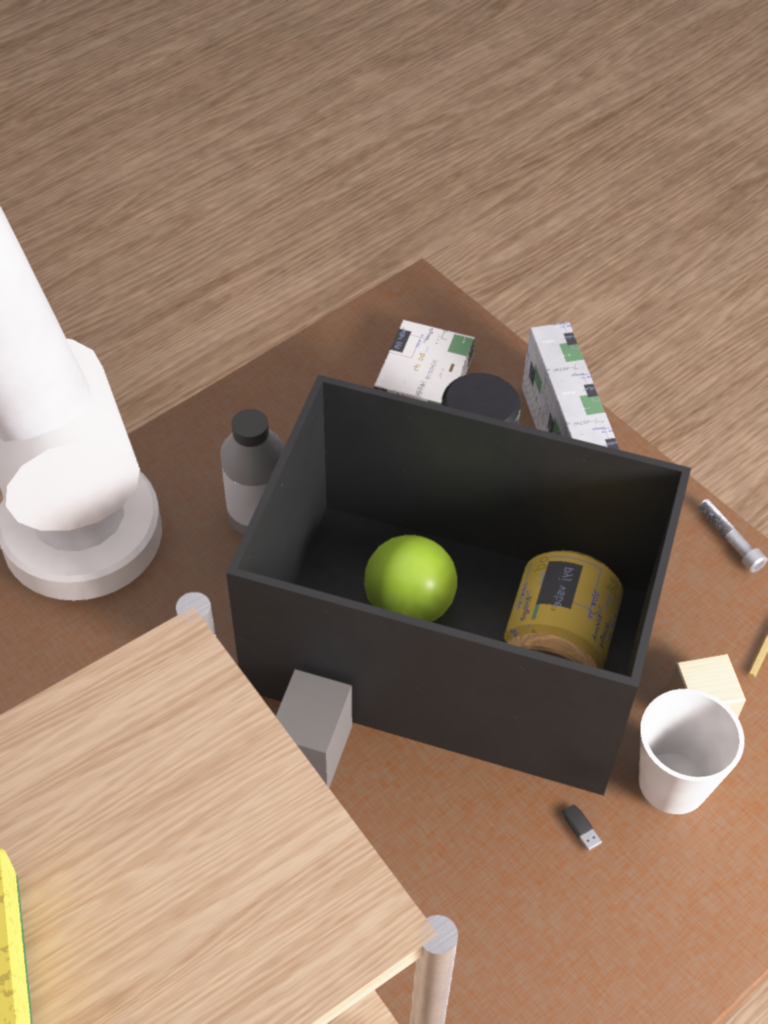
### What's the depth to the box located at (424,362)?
about 53.0 inches

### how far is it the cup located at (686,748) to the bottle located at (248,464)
about 16.5 inches

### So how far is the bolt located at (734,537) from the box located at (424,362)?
about 12.9 inches

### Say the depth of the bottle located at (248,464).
about 46.6 inches

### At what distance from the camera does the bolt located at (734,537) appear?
about 49.1 inches

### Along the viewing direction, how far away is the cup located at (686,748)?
about 44.3 inches

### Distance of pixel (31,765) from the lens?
about 27.1 inches

